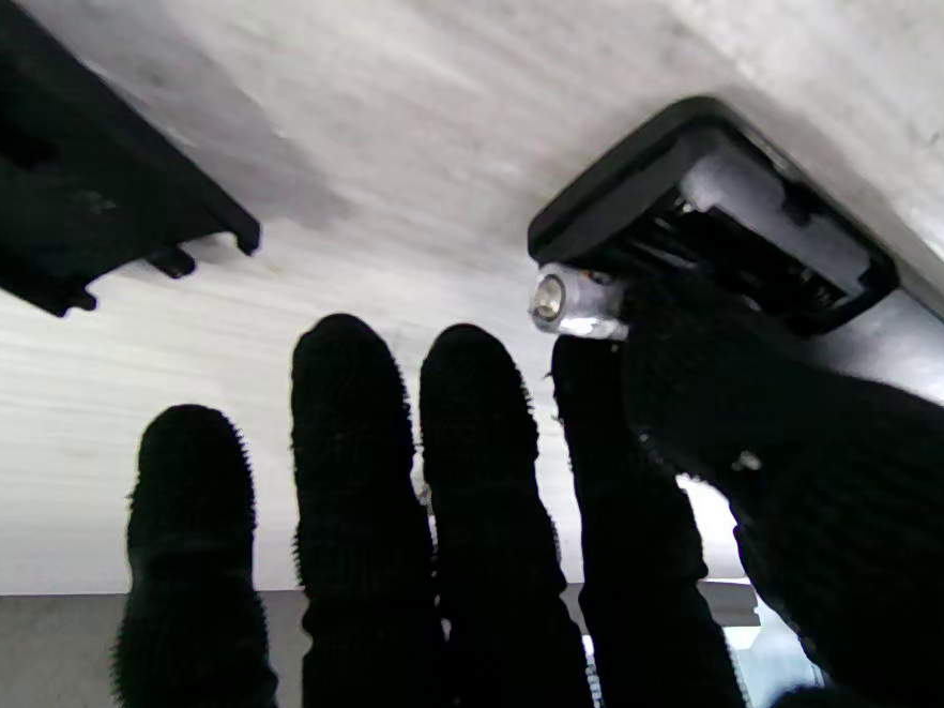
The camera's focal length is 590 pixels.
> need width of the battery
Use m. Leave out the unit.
0.014
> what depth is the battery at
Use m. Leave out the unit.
0.089
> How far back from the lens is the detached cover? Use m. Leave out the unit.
0.076
